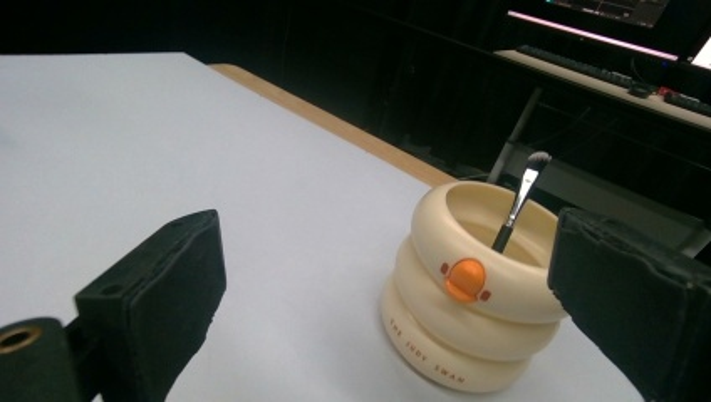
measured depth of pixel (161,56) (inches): 23.3
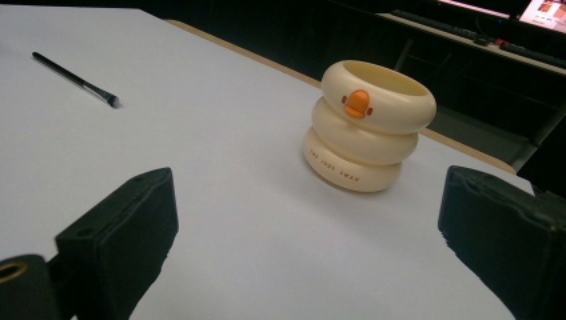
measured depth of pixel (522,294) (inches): 2.5
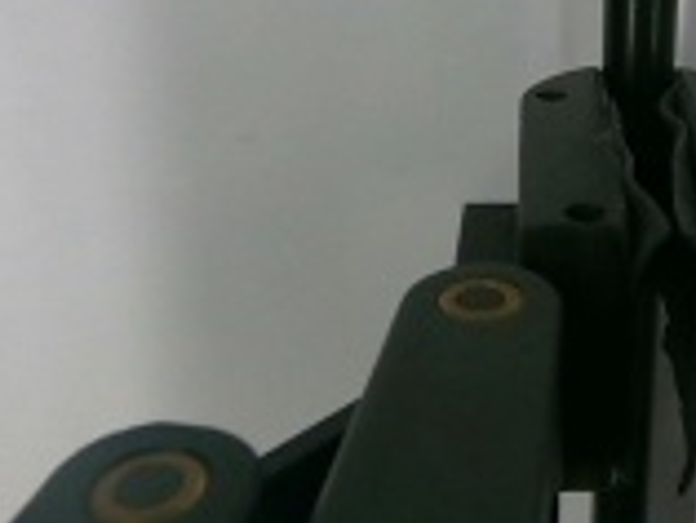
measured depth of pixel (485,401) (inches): 2.6
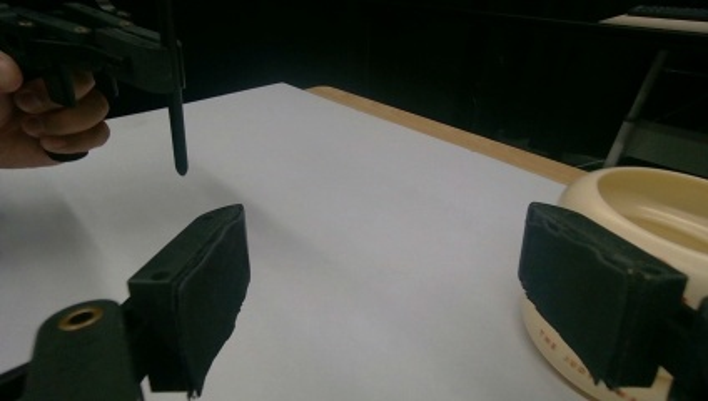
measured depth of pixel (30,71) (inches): 8.1
